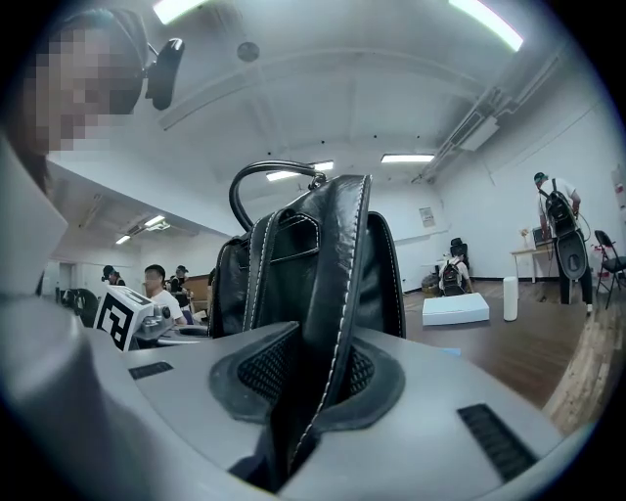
The range from the camera to pixel 404,220 is 346 cm.
In camera coordinates, pixel 412,217 has a depth of 345 cm.
Pixel 208,261 lies at roughly 348 cm from the camera.
Relative to the camera, pixel 208,250 sits at a depth of 355 cm.
Pixel 412,217 lies at a distance from pixel 326,170 of about 255 cm.
Looking through the camera, pixel 326,170 is about 318 cm away.
Pixel 200,205 sits 216 cm from the camera.
The distance of pixel 198,246 from pixel 208,250 is about 46 cm.
